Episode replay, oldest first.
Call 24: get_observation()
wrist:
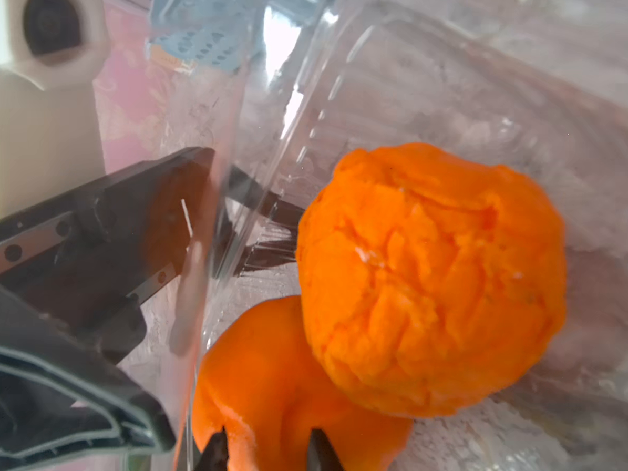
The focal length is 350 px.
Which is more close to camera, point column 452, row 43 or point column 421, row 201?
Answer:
point column 421, row 201
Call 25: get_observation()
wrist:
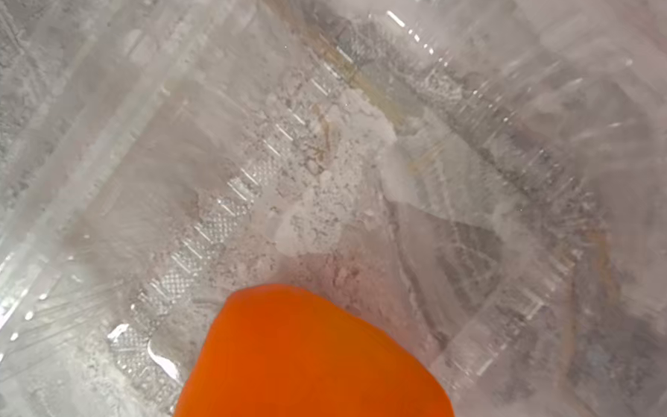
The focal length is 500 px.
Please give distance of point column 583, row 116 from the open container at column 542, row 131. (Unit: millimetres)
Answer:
13
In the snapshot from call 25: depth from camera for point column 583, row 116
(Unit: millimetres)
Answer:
160
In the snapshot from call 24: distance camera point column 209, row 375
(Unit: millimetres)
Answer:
98
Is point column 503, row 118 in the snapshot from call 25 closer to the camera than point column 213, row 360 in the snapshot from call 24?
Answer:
No
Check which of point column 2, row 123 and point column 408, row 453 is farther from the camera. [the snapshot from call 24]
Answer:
point column 408, row 453
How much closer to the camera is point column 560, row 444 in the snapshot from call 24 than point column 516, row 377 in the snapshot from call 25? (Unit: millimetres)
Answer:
61
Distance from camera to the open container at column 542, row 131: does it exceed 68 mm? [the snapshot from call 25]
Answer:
Yes
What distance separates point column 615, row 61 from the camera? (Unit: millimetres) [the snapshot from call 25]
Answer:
159
